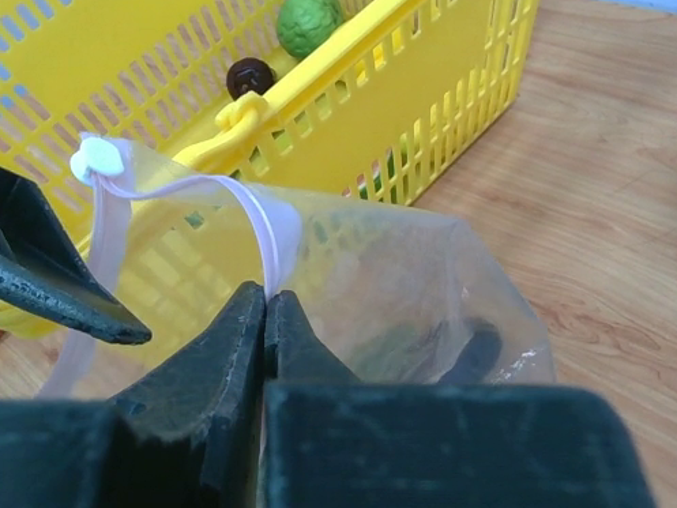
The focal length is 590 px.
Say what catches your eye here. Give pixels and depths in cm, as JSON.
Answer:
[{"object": "pale pink zipper", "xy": [259, 206], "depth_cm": 14.1}]

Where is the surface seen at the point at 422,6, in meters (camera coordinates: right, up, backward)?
(0.047, 0.140, -0.328)

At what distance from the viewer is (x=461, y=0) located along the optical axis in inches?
14.05

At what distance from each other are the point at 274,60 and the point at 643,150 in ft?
1.224

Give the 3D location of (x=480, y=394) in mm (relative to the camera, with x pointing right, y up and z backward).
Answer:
(8, -8, -35)

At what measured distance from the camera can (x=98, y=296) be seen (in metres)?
0.151

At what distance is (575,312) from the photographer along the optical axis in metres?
0.444

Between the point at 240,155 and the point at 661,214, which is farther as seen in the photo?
the point at 661,214

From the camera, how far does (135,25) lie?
51.2cm

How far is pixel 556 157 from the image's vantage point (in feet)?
1.687

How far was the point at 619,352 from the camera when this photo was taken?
424 mm

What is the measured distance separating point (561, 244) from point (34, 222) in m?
0.403

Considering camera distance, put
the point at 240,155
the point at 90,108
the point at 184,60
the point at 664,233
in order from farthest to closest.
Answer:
the point at 184,60, the point at 90,108, the point at 664,233, the point at 240,155

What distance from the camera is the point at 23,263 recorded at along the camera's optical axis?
0.137 meters

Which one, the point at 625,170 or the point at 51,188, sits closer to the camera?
the point at 625,170

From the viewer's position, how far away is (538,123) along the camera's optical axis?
1.757 feet

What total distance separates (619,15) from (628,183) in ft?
0.669
